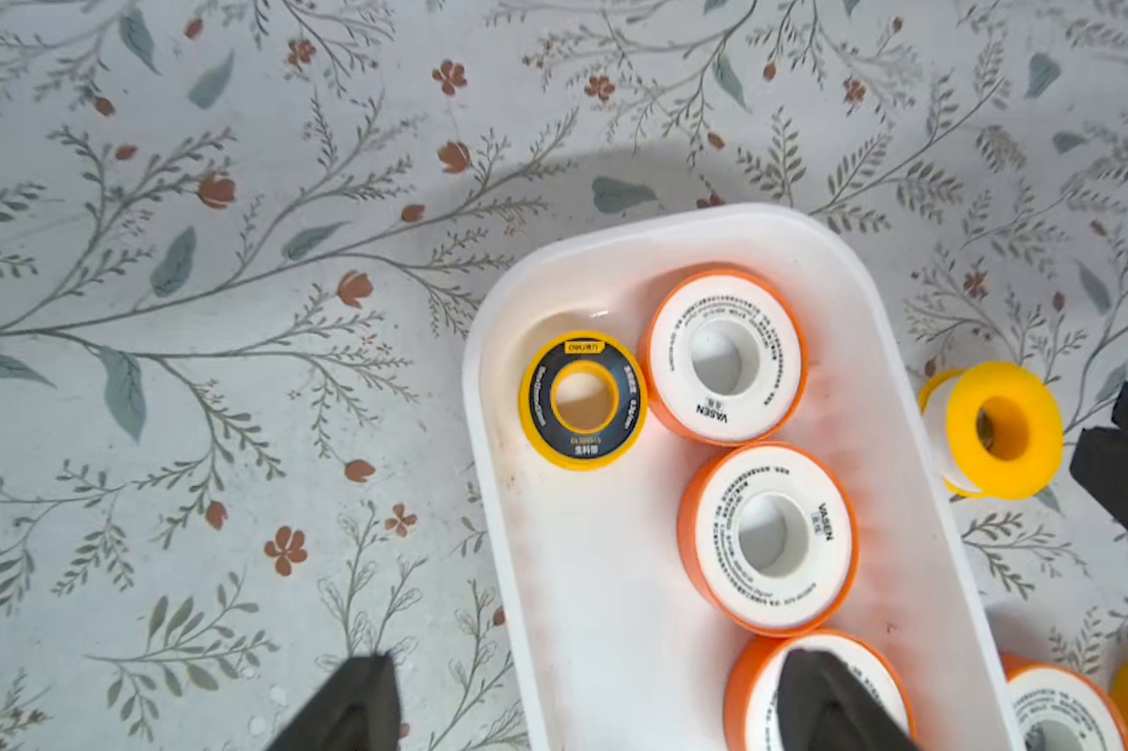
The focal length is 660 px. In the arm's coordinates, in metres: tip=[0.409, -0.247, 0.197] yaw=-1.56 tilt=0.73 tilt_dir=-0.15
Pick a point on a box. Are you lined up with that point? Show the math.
Box: at (605, 650)
Spot straight below the gripper: (545, 564)
Gap right in the picture ≈ 0.025 m
Gap up in the picture ≈ -0.032 m
Picture right, in the arm's axes = (cos(yaw), sin(yaw)) = (cos(-1.56), sin(-1.56)) = (0.011, -1.000)
Picture up, in the arm's axes = (-sin(yaw), cos(yaw)) = (1.000, 0.011)
Move = gap right × picture right + gap up × picture up = 0.025 × (0.011, -1.000) + (-0.032) × (1.000, 0.011) = (-0.032, -0.025) m
New position = tip + move = (0.409, -0.247) + (-0.032, -0.025) = (0.377, -0.272) m
Length of the move = √((-0.032)² + (-0.025)²) = 0.041 m
Lined up (within 0.02 m)? 0.041 ≥ 0.02, so no
